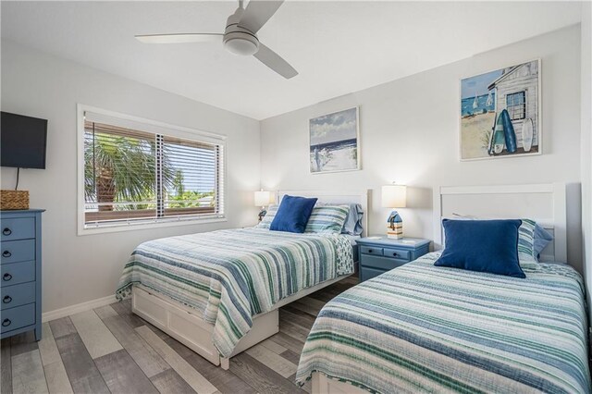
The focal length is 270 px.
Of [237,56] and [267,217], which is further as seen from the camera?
[267,217]

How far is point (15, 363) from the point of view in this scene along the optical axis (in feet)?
6.32

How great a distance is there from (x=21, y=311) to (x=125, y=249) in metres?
1.11

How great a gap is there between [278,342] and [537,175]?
2.67m

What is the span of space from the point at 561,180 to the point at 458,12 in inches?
64.8

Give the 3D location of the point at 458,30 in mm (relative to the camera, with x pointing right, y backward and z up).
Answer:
(1387, -2346, 1427)

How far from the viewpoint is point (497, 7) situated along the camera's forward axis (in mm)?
2090

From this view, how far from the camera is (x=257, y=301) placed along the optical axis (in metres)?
2.06

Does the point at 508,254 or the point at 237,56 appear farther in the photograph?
the point at 237,56

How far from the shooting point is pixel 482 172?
8.93 ft

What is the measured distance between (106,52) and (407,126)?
3.25 m

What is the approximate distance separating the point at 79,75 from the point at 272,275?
289cm

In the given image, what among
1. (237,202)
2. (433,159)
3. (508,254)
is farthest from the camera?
(237,202)

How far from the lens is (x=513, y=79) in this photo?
254 cm

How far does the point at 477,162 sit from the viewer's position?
2.75 m

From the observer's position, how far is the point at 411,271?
6.13 feet

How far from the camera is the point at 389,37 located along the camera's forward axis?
243 centimetres

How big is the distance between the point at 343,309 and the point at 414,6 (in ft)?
7.21

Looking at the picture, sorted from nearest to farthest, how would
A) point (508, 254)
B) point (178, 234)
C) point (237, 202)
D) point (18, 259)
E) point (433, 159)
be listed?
point (508, 254), point (18, 259), point (433, 159), point (178, 234), point (237, 202)

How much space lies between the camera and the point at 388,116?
133 inches

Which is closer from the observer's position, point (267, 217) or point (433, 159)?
point (433, 159)

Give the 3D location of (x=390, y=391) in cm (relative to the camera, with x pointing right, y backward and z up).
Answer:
(38, -110, -78)

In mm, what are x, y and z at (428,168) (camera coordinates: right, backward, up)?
(1492, -3086, 317)
